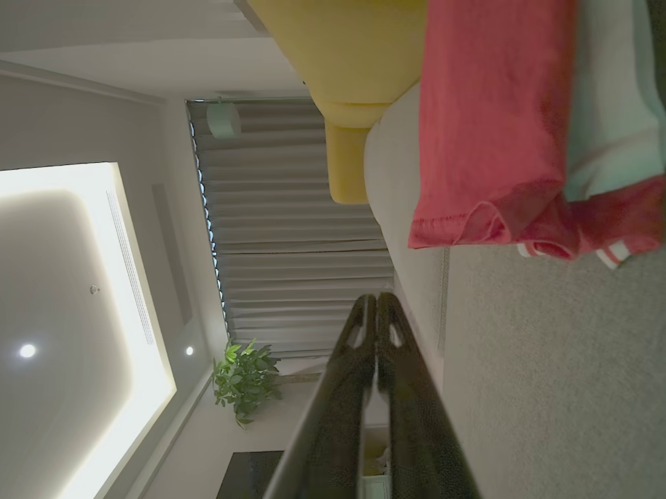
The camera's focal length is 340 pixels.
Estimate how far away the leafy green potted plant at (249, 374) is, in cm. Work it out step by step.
Physical size ~ 74.1 cm
Edge pixels: (216, 403), (271, 356)
Size in pixels = sqrt((271 - 216)**2 + (403 - 356)**2) = 72 px
Depth = focal length * physical size / size in pixels = 340 * 74.1 / 72 = 349.9 cm
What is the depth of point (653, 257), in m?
0.123
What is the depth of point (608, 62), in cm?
11.2
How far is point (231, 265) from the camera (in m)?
3.888
